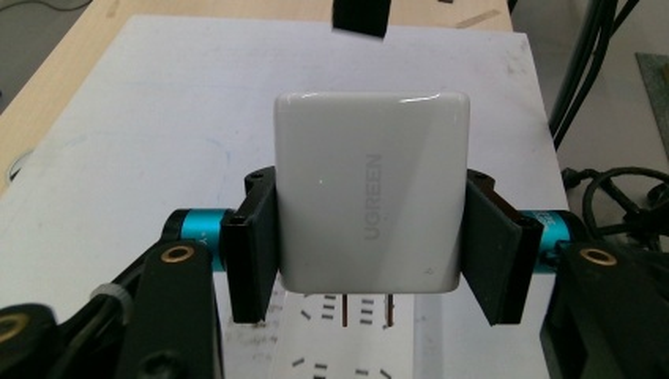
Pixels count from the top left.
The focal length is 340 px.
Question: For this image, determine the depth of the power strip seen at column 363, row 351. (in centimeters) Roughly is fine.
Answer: Approximately 21 centimeters.

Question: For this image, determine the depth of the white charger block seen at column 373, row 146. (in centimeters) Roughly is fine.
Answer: Approximately 8 centimeters.

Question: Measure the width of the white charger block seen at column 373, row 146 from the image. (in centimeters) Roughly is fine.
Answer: 5 centimeters or so.

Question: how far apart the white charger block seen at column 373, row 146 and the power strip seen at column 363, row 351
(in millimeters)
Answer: Roughly 168 millimeters.

